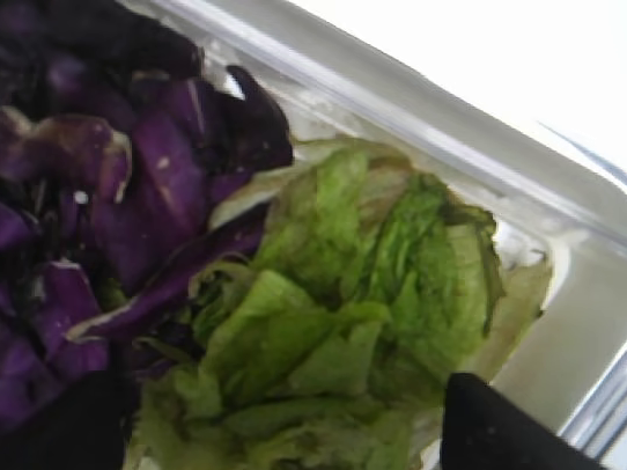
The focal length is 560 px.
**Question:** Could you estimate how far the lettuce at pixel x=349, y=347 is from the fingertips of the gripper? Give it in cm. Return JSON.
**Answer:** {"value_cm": 2.1}

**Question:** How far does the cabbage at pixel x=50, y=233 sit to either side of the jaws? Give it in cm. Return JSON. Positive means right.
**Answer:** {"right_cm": -5.9}

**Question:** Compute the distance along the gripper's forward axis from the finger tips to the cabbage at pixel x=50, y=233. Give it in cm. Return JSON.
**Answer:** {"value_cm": 3.9}

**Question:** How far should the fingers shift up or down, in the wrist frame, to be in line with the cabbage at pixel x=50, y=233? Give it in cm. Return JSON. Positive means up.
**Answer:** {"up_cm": 2.8}

